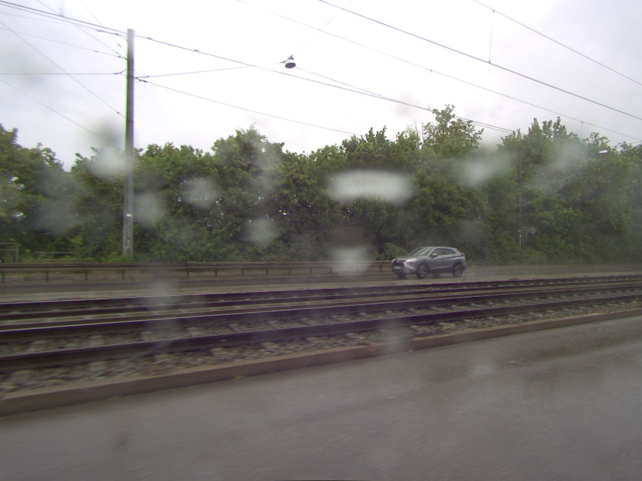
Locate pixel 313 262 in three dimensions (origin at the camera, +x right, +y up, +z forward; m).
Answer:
(-0.38, -1.16, 21.67)

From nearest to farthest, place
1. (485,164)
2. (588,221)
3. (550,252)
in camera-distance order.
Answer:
(485,164) < (550,252) < (588,221)

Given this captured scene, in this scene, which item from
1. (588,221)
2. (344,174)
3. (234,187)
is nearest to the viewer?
(234,187)

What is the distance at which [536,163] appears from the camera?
4811 centimetres

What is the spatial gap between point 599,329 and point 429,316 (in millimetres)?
3284

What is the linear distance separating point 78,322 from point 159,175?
1813cm

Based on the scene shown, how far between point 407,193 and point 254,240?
1317 cm

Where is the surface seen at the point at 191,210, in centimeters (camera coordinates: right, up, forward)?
(-730, 165, 2246)

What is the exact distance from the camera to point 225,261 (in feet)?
75.1

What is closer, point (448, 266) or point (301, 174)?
point (448, 266)

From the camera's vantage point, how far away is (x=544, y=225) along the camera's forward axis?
145 ft

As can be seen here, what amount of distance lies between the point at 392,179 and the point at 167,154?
16.6m

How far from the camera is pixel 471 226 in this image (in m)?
35.0

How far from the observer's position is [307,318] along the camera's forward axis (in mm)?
7556

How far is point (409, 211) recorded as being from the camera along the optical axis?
32160 mm

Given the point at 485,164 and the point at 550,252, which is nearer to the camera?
the point at 485,164

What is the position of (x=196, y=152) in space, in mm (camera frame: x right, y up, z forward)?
(-7257, 4892, 23094)

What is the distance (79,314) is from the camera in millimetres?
7126

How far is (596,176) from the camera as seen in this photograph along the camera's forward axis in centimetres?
4608

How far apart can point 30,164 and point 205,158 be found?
353 inches

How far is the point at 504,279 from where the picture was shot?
15440 mm

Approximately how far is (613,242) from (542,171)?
12.6m

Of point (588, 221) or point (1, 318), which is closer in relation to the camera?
point (1, 318)
